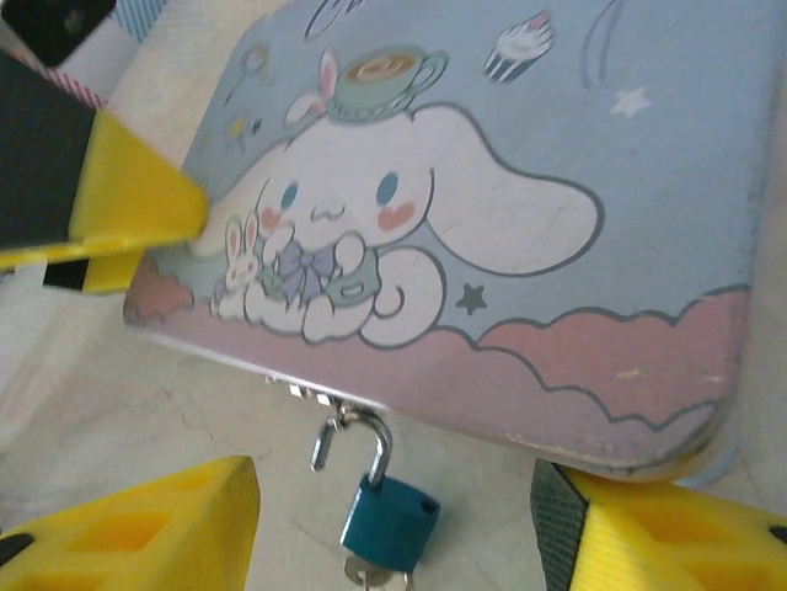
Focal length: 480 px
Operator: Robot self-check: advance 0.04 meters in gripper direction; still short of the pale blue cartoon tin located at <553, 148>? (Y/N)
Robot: N
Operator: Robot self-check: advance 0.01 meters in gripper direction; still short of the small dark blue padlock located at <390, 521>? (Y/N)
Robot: Y
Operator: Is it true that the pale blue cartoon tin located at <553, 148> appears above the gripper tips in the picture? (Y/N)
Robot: Y
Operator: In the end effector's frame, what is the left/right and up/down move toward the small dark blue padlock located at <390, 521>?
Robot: left 0.001 meters, then down 0.044 meters
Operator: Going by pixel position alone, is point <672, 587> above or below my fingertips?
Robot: below
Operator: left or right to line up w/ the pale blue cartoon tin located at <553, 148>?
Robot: right
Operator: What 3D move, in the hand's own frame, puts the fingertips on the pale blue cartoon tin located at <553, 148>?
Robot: right 0.028 meters, then up 0.058 meters, then forward 0.020 meters
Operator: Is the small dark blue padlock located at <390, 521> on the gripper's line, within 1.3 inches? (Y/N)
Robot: N
